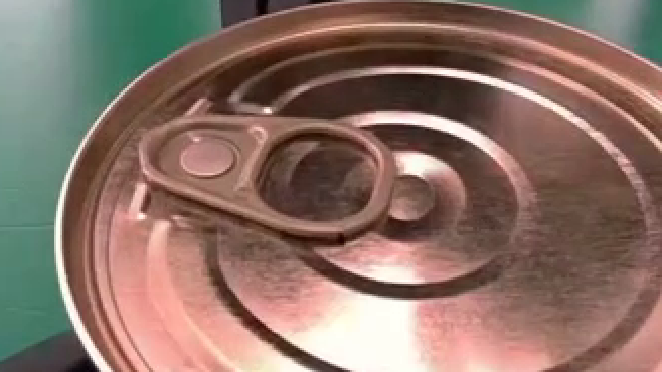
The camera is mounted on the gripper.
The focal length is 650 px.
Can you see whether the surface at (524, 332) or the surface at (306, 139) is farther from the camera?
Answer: the surface at (306, 139)
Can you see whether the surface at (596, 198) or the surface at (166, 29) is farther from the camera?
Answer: the surface at (166, 29)
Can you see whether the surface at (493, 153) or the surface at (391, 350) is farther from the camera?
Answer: the surface at (493, 153)
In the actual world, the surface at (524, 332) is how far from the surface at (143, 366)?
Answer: approx. 40 mm
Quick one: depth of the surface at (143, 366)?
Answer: approx. 66 mm
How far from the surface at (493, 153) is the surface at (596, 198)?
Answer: approx. 15 mm
